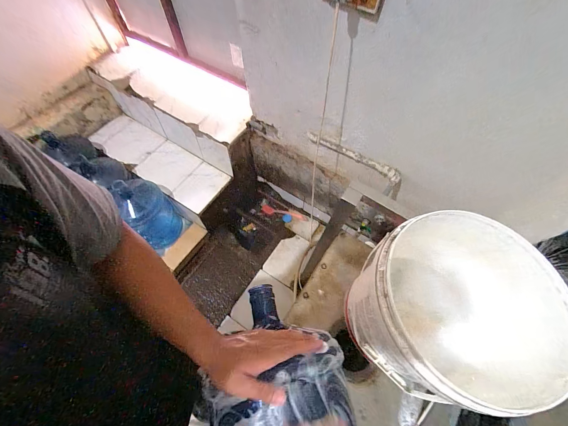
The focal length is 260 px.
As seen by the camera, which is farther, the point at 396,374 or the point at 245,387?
the point at 396,374

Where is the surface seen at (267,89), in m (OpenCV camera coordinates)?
(-0.073, -0.559, 1.162)

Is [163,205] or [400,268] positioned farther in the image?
[163,205]

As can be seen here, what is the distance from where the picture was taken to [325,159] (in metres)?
1.18

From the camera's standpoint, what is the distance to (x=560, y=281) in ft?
1.35

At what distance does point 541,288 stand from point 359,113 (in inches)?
29.72

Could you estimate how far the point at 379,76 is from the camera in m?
0.87

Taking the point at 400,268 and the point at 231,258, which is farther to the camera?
the point at 231,258

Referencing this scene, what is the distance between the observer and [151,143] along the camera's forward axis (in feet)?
4.86

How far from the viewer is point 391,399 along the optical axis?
58.0 cm

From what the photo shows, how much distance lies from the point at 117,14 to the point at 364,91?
4.458ft

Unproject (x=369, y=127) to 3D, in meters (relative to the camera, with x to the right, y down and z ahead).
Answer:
(0.326, -0.328, 0.983)

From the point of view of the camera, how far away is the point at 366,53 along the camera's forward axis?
0.82 m

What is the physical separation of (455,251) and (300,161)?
836 mm

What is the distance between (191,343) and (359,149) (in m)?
0.92

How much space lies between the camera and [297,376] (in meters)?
0.38

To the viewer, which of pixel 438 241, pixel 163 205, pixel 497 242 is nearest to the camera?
pixel 497 242

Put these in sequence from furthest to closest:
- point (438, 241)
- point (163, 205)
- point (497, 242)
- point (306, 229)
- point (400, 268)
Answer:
point (306, 229) → point (163, 205) → point (400, 268) → point (438, 241) → point (497, 242)

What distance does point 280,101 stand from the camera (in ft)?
3.83

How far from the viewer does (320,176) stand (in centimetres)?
127.0

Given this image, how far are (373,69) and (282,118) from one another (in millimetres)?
458

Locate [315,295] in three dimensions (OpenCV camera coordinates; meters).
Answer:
(0.084, 0.224, 0.693)

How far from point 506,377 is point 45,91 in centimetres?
205.0
